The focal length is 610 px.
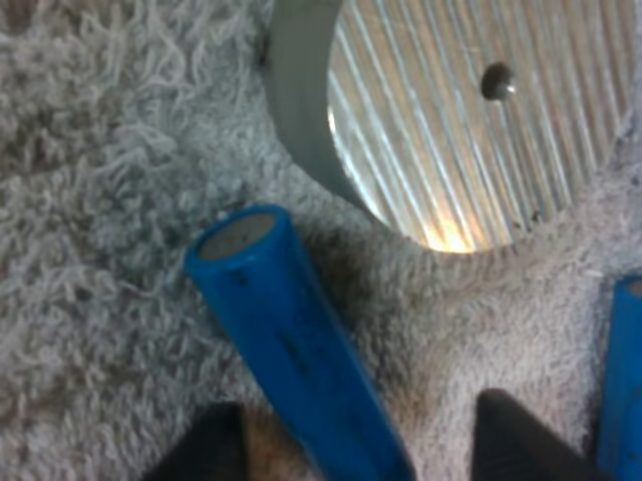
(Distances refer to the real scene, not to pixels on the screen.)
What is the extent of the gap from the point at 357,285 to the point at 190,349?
1.31 inches

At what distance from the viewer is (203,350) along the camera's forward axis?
0.109 m

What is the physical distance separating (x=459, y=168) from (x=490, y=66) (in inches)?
0.55

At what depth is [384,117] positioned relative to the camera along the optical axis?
78 millimetres

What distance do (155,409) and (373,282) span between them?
4.6 centimetres

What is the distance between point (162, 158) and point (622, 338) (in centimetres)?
10.9

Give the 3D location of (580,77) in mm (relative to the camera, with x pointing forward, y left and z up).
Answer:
(87, -35, 25)

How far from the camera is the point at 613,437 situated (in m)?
0.151

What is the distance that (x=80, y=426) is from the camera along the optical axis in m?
0.105

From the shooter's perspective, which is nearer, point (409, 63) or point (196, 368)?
point (409, 63)

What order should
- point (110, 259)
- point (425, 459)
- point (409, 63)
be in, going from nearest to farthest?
point (409, 63) → point (110, 259) → point (425, 459)

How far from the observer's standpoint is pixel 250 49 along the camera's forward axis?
0.095 meters

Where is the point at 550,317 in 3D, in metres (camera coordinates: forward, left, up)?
(0.142, -0.050, -0.015)

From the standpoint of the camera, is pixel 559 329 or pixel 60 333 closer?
pixel 60 333

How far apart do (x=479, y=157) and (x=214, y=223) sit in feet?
0.146

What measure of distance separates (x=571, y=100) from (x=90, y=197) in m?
0.072

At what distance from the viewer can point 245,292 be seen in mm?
90

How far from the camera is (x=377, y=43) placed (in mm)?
75

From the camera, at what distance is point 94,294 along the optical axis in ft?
0.323

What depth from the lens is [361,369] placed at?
0.106m

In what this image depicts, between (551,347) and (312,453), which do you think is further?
(551,347)

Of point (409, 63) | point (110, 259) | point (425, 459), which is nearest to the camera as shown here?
point (409, 63)

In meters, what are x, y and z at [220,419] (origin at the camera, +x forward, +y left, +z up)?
(0.094, 0.017, -0.026)
